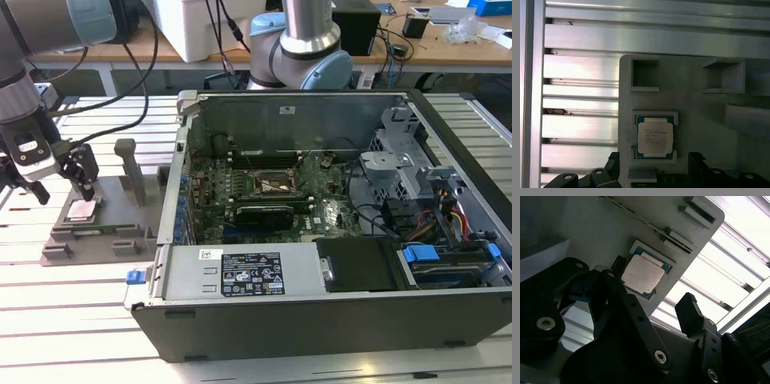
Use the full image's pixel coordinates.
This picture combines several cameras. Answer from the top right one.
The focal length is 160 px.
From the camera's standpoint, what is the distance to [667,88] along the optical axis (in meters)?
0.204

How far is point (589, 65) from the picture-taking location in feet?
0.680

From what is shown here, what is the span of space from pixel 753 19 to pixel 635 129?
0.718 ft

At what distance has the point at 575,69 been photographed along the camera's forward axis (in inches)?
8.14

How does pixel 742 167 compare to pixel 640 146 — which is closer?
pixel 640 146

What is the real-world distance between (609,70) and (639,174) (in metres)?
0.137

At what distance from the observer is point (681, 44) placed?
8.26 inches

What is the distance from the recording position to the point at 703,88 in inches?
8.07

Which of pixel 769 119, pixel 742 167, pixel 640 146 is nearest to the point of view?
pixel 769 119

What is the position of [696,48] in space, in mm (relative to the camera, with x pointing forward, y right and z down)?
(210, 69, -60)

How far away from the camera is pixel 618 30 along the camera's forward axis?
0.207 metres

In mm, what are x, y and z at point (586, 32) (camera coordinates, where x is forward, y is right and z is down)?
(206, -77, -81)

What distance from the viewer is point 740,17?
0.213 metres

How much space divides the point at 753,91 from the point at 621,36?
18.8 centimetres

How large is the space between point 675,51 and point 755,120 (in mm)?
120

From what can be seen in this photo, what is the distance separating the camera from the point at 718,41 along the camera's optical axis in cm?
21.1

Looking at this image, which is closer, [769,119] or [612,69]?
[769,119]

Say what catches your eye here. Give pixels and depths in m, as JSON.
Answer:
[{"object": "grey plastic fixture block", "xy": [693, 109], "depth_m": 0.206}, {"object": "square silver-topped cpu", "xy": [654, 137], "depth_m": 0.190}]
